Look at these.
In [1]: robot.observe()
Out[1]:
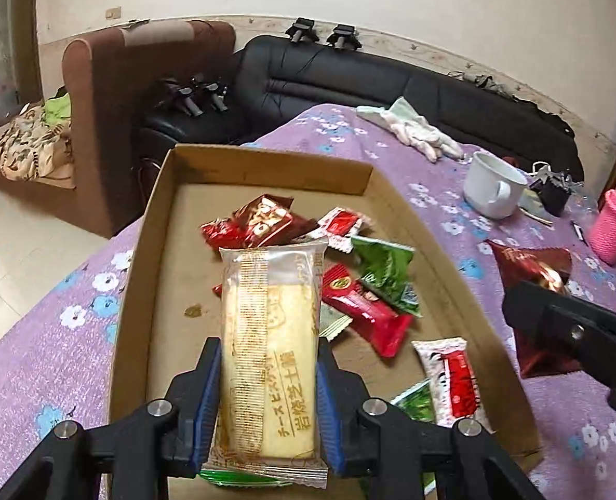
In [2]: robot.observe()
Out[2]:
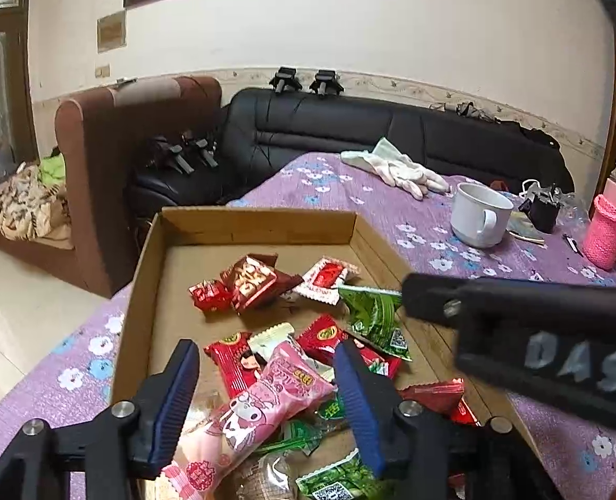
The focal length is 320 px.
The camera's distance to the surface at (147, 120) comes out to 113.1 centimetres.
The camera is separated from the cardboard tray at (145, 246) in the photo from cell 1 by 17.8 centimetres.
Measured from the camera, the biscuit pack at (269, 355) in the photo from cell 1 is 10.5 centimetres away.
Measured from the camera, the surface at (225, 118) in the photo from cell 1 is 127.6 centimetres away.
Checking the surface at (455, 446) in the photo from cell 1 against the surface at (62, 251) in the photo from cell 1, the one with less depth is the surface at (455, 446) in the photo from cell 1.
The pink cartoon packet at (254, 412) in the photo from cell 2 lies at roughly 13.0 centimetres from the camera.
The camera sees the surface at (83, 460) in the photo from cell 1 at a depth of 5.0 centimetres.
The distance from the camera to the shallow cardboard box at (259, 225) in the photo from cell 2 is 31.4 centimetres.
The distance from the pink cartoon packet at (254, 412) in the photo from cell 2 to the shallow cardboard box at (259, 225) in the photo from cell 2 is 21.0 centimetres.
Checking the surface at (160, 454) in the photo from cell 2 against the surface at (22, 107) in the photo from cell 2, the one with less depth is the surface at (160, 454) in the photo from cell 2.
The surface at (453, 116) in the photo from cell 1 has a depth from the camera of 126.2 centimetres.
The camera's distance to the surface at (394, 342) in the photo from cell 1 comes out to 17.8 centimetres.
